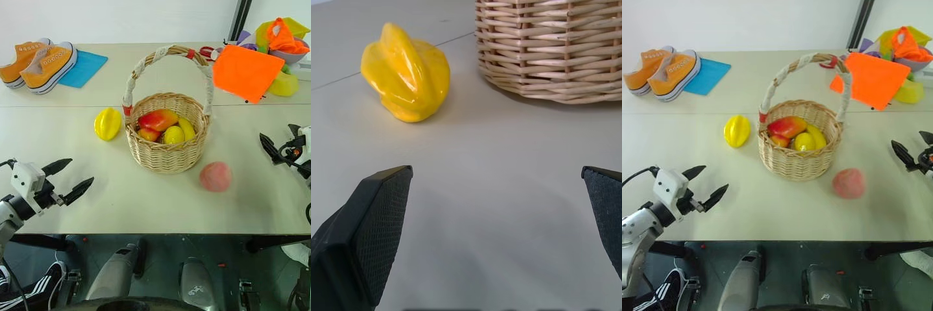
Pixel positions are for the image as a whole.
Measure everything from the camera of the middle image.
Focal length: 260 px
the surface at (x=394, y=248) camera depth (cm) = 8.4
dist the surface at (x=615, y=177) to the star fruit located at (x=406, y=72) (cm) = 16.5
camera-to-star fruit located at (x=406, y=72) distance (cm) = 19.6
